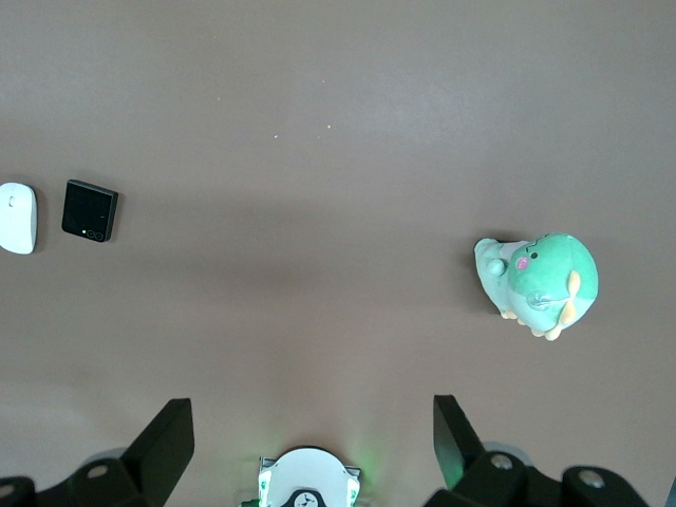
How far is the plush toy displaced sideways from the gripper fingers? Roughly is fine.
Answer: right 25 cm
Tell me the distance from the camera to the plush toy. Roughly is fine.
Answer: about 49 cm
